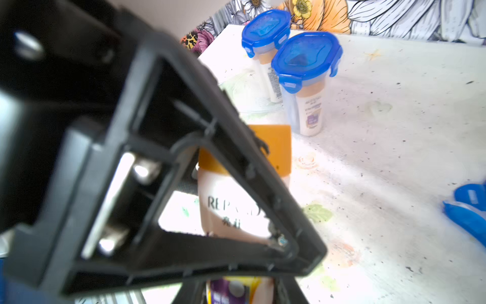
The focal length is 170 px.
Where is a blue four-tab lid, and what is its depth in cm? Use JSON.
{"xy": [309, 54], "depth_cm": 23.0}
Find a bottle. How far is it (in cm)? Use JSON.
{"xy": [233, 217], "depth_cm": 7.3}
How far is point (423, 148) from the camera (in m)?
0.261
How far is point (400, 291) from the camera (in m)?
0.209
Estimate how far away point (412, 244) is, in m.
0.222
